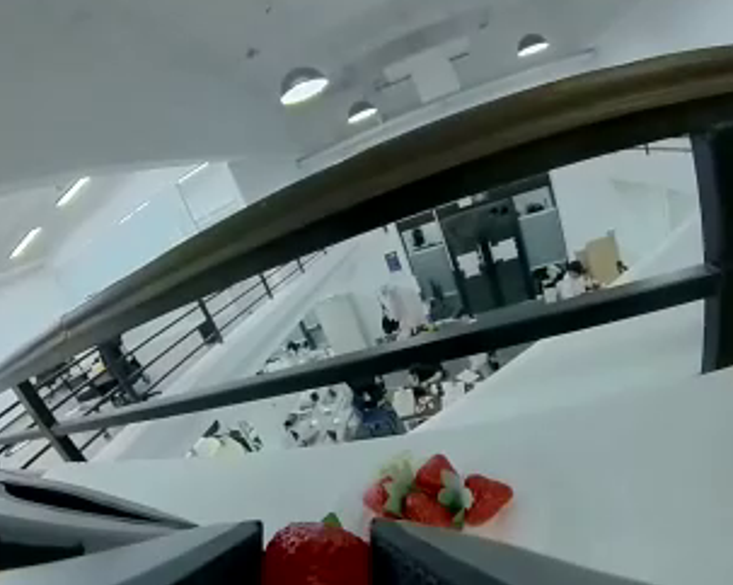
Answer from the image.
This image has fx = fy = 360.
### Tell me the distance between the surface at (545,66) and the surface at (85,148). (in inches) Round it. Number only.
265

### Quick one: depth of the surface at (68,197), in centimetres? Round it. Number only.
465

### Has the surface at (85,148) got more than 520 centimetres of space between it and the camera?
no

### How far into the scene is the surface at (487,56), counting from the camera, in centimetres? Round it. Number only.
558

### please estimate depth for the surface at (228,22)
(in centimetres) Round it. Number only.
334

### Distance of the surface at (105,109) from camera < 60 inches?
no

